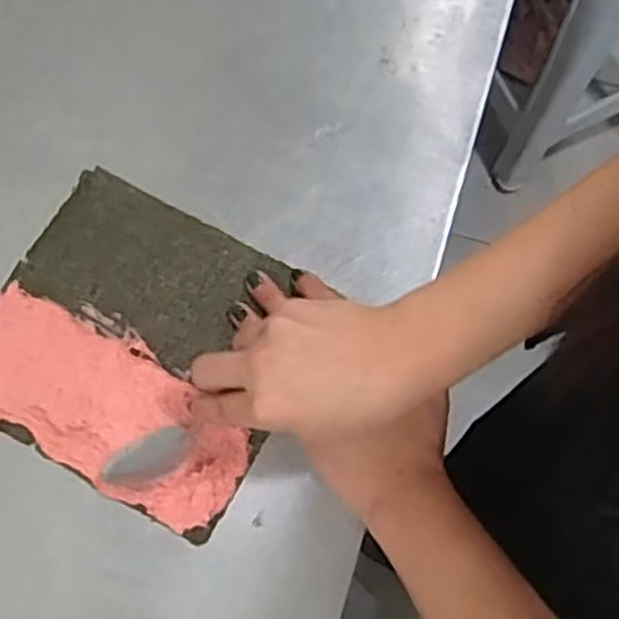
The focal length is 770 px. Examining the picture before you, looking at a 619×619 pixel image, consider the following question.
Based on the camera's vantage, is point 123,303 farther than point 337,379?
Yes

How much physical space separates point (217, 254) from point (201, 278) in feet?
0.063

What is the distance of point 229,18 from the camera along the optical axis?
22.04 inches

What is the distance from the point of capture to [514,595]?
36.0 centimetres

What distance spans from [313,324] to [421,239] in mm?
155

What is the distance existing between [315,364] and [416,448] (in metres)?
0.098

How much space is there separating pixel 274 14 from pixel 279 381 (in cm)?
31.6

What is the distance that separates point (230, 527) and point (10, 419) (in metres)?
0.147

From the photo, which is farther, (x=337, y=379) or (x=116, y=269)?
(x=116, y=269)

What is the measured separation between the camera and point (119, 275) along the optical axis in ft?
1.597

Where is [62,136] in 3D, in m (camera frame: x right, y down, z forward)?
(-0.168, -0.117, 0.514)

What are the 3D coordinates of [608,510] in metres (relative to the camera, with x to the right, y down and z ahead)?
(0.135, 0.092, 0.362)

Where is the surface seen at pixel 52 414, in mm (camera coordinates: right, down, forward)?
(-154, 63, 446)

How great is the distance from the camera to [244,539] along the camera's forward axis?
437 millimetres

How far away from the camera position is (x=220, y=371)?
397 millimetres

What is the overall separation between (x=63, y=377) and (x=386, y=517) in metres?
0.206

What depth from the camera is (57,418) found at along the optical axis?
44.6 centimetres

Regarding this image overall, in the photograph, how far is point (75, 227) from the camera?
0.494 meters

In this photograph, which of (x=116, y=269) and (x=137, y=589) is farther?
(x=116, y=269)

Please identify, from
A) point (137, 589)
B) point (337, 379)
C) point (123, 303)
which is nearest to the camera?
point (337, 379)

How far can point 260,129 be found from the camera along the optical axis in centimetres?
53.1

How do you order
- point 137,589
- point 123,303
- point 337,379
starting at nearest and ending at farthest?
point 337,379
point 137,589
point 123,303

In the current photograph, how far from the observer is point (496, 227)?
140.4 centimetres
